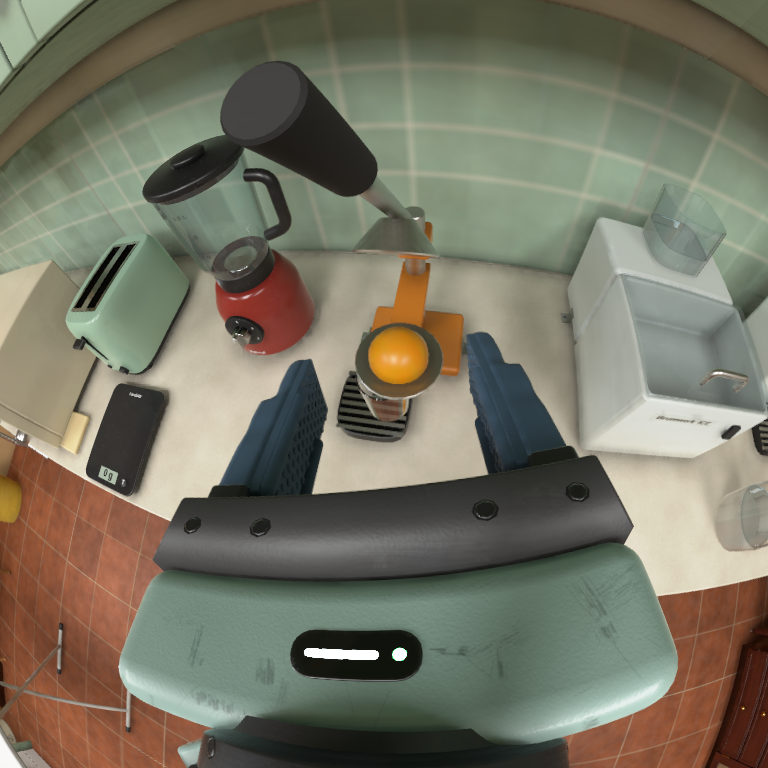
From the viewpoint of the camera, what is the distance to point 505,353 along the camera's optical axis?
592 millimetres

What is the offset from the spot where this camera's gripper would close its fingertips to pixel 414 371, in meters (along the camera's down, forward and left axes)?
(-0.009, 0.232, -0.029)

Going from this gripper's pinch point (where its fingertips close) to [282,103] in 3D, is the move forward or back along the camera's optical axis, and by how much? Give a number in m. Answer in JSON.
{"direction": "back", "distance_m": 0.084}

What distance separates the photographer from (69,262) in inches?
34.41

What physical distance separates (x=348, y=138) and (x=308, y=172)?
1.9 centimetres

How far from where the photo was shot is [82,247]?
0.798 meters

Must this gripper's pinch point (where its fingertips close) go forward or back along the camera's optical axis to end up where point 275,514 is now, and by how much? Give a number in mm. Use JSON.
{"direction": "back", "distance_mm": 87}

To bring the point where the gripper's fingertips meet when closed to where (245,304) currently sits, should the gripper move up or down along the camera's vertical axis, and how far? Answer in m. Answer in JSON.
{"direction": "up", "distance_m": 0.121}

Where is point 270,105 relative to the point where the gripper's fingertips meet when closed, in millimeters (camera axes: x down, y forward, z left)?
(-69, -84, 34)

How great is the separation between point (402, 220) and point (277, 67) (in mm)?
224

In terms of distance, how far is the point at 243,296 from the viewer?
0.513 m

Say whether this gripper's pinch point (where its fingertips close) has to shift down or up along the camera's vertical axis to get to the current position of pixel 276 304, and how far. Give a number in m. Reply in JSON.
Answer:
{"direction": "up", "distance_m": 0.123}

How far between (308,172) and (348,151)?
1.7cm

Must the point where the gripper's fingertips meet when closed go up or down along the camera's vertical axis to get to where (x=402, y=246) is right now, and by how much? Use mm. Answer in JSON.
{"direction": "up", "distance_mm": 106}

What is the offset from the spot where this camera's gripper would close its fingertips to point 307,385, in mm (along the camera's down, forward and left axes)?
(5, -15, 34)

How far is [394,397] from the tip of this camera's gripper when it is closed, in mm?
238

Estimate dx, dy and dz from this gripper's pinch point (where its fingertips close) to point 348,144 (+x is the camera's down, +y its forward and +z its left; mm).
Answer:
(-81, -48, 16)

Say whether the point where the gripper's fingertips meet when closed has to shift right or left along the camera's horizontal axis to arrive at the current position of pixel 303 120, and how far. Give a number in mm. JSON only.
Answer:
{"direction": "left", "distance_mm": 25}

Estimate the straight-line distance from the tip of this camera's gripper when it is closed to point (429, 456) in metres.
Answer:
0.396

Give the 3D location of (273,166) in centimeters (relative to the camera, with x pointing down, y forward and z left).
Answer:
(-40.5, 55.2, 20.6)
